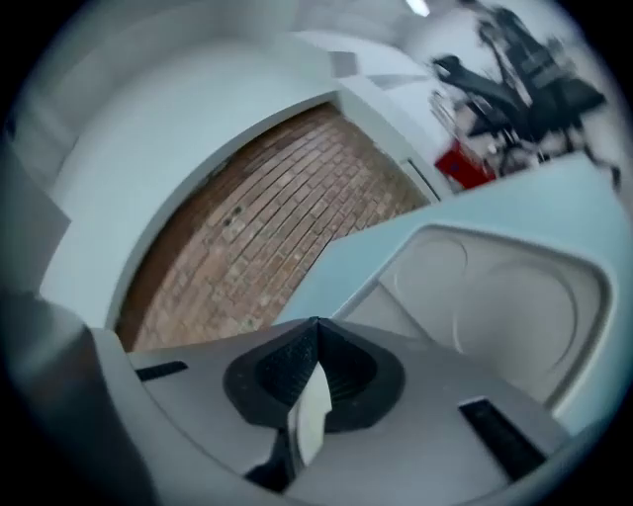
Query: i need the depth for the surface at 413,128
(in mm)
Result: 923 millimetres
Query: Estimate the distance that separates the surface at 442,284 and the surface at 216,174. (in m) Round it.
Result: 0.95 metres
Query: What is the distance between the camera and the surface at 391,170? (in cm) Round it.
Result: 103 centimetres
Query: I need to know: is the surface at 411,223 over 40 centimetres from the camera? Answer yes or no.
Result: no
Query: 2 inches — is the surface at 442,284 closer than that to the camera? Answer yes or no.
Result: no
